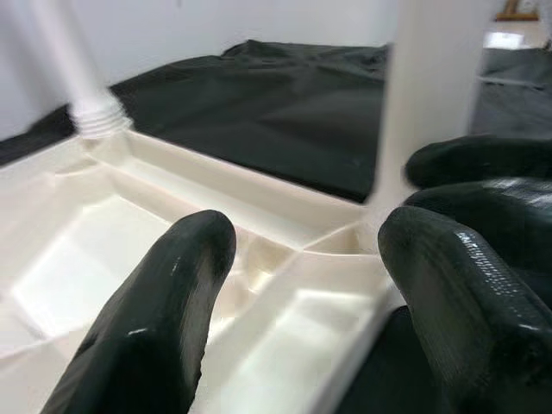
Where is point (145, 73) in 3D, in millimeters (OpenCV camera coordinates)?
(-189, -188, 498)

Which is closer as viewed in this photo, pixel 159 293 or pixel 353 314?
pixel 159 293

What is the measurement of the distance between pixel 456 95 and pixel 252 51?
54.0 centimetres

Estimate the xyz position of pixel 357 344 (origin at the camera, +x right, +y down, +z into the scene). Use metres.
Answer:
(0.035, 0.061, 0.152)

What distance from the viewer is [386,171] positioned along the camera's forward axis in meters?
0.182

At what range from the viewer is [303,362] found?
0.491 feet

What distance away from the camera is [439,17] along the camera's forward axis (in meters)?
0.134

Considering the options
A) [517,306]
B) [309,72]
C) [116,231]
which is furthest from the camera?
[309,72]

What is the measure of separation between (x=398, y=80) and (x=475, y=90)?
32mm

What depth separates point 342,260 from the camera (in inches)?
6.94

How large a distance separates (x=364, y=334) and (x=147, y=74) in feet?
1.573

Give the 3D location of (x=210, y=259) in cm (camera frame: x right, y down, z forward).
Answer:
(-1.6, 1.3, 8.2)

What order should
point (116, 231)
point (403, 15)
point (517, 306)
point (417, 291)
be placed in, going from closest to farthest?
1. point (517, 306)
2. point (417, 291)
3. point (403, 15)
4. point (116, 231)

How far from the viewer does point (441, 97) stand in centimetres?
14.9

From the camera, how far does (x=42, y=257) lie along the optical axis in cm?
22.9

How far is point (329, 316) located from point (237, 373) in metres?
0.049

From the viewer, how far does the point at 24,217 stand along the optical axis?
251mm

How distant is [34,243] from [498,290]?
0.270 meters

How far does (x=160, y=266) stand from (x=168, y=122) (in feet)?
1.144

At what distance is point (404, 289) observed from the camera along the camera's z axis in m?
0.088

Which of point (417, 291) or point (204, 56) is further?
point (204, 56)

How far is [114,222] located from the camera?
0.828 feet

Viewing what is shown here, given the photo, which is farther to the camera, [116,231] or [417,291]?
[116,231]
